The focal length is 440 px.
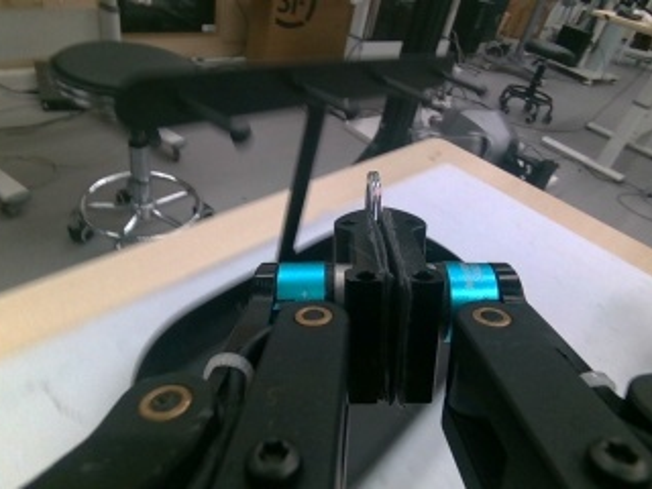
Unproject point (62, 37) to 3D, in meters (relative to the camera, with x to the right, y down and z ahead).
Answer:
(-0.881, -0.692, 1.491)

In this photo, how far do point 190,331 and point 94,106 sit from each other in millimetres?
787

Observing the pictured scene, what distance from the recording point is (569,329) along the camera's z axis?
0.401 m

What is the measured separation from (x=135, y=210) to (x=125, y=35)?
140.7cm

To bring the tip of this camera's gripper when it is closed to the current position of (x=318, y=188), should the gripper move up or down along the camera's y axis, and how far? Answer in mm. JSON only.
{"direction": "up", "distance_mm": 74}

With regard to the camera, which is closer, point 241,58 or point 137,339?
point 137,339

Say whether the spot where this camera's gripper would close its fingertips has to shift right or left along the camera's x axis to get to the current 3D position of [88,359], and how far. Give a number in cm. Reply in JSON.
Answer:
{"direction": "left", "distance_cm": 16.5}

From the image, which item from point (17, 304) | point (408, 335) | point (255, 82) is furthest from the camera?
point (17, 304)

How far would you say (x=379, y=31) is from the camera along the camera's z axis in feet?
7.377

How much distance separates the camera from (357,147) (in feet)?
6.707

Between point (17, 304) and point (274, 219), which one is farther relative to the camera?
point (274, 219)

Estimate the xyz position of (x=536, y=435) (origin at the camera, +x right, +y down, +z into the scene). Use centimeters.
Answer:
(2.4, 2.1, 4.9)

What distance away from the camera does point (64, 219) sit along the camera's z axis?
1.292 m

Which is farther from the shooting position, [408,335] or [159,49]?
[159,49]

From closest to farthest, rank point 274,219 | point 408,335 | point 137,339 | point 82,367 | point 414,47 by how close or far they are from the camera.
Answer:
point 408,335 < point 82,367 < point 137,339 < point 274,219 < point 414,47

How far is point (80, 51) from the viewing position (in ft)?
3.202

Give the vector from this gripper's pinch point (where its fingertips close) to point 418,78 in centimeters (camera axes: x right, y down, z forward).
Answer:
(4.8, -11.5, 17.2)

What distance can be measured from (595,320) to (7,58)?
5.711 ft

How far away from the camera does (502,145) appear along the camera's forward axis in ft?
6.039

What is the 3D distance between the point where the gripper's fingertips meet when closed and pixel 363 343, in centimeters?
3.2

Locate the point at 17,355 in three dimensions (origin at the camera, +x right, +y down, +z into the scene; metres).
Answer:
(-0.194, 0.070, 0.281)

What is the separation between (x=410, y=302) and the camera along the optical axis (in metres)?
0.080

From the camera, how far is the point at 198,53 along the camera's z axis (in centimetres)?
248.4

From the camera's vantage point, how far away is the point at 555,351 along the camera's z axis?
62 millimetres

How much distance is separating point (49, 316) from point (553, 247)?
503 millimetres

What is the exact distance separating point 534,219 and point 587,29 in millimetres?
4263

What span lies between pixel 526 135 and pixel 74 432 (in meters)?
2.889
